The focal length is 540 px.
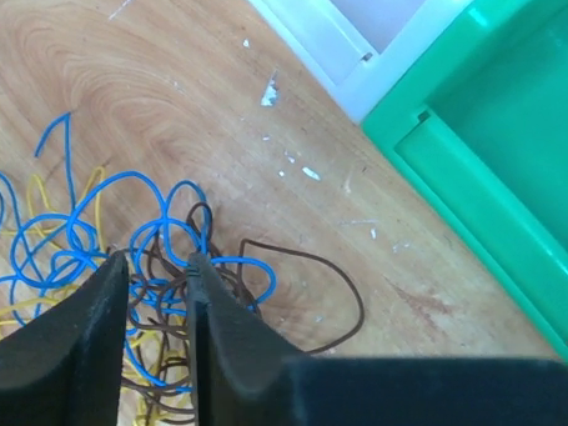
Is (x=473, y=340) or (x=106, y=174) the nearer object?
(x=473, y=340)

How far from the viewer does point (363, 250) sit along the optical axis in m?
0.249

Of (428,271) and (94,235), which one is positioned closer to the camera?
(428,271)

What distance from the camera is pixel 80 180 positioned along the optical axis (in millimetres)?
271

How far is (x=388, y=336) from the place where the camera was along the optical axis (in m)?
0.247

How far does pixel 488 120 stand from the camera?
24.0 cm

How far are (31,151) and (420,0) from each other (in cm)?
20.7

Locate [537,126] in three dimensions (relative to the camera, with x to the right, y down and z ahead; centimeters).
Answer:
(10.0, -3.5, 23.8)

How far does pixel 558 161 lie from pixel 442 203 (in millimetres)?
60

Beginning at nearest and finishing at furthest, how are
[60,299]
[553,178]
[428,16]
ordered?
[60,299] < [428,16] < [553,178]

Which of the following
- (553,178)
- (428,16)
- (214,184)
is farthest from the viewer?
(214,184)

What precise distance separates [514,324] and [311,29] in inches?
5.69

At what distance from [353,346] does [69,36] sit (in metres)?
0.214

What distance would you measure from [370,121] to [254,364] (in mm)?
152

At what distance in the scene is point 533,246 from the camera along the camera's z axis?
196mm

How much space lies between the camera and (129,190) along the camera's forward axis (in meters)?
0.266

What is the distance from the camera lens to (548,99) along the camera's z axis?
237 mm

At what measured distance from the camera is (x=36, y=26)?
0.276m

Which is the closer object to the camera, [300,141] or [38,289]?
[300,141]

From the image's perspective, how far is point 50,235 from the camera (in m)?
0.269

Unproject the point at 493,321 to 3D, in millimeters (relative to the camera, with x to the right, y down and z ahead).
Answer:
(84, 44, 241)

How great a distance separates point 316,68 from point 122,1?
0.120 metres

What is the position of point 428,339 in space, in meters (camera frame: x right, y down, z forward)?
(0.059, 0.053, 0.244)
